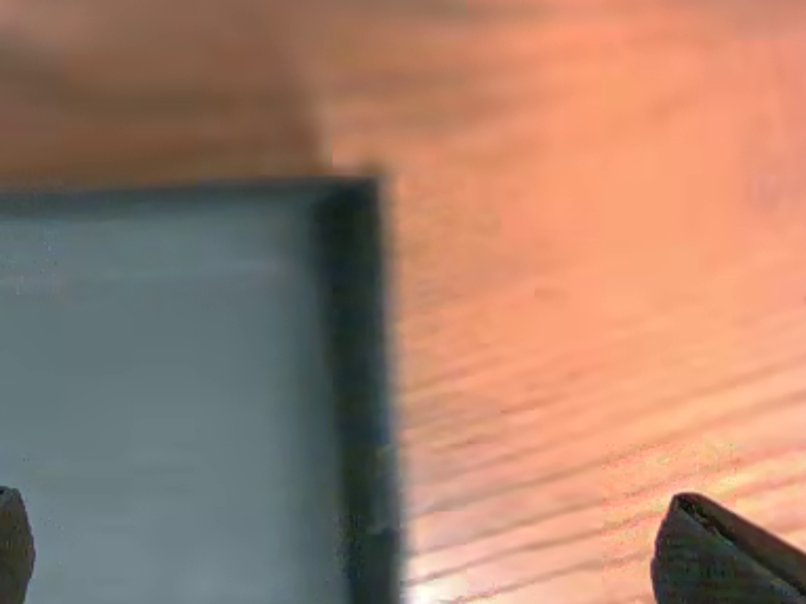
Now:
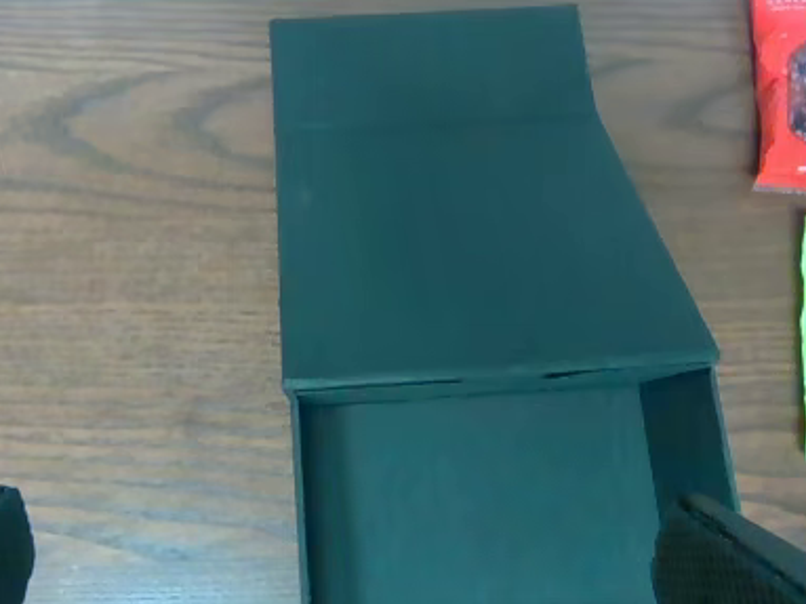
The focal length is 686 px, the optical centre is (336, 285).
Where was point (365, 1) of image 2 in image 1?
out of view
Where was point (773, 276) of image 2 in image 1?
out of view
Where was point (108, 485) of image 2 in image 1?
out of view
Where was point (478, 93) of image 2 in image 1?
out of view
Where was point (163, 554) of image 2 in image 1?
out of view
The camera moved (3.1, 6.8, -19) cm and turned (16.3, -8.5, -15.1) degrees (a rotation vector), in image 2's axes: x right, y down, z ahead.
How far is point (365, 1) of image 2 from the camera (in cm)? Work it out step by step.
Same point in image 1: out of view, so can't triangulate
Estimated depth ~ 44.5 cm
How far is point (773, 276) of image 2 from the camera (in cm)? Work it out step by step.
Same point in image 1: out of view, so can't triangulate
Estimated depth ~ 40.5 cm
